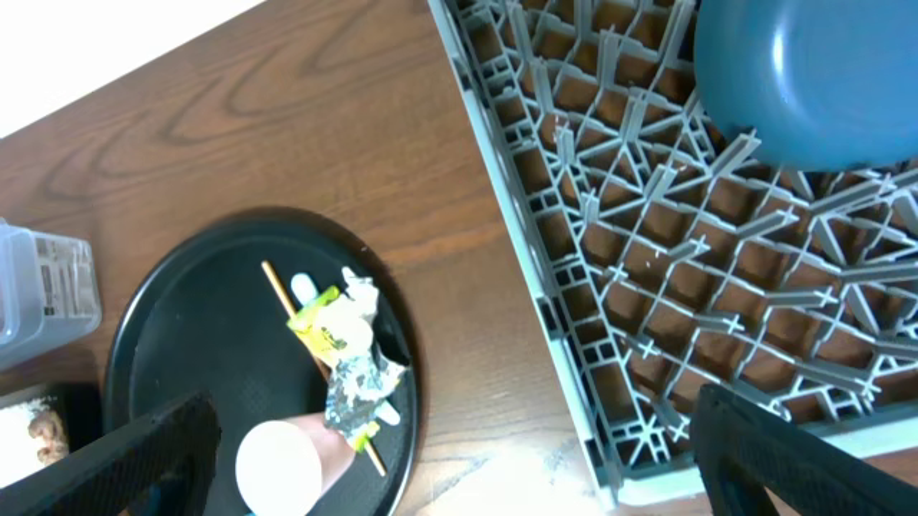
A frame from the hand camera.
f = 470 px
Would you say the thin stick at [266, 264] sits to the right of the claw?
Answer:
no
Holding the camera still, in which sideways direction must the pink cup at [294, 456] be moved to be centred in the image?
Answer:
right
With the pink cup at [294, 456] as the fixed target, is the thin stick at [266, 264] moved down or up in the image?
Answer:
down
